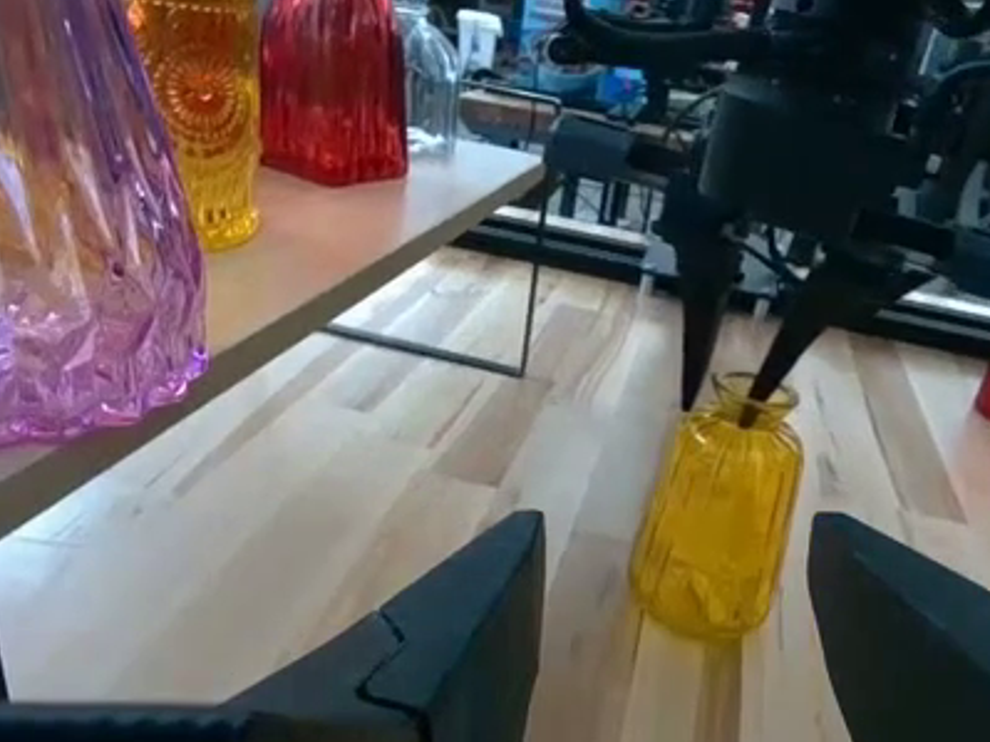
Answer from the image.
Looking at a transparency of this image from its reverse side, is the red fluted vase located at (331,40) to the right or left?
A. right
B. left
A. right
One statement says the pink vase located at (1,199) is right of the image centre; another says it is left. Which should be rejected, the first or the second?
A. the second
B. the first
B. the first
Dragging both straight at the camera, does the red fluted vase located at (331,40) reach it after the pink vase located at (1,199)?
A. yes
B. no
A. yes
If the camera pans steadily, which direction, left or right, makes the pink vase located at (1,199) drop out of view soonest?
A. left
B. right
B. right
Which is nearer to bumping into the top border of the picture: the pink vase located at (1,199) or the red fluted vase located at (331,40)?
A. the pink vase
B. the red fluted vase
B. the red fluted vase
In pixel coordinates with the origin at the top-left and y increasing downward, which has the larger y value: the pink vase located at (1,199) or the red fluted vase located at (331,40)?
A. the red fluted vase
B. the pink vase
B. the pink vase
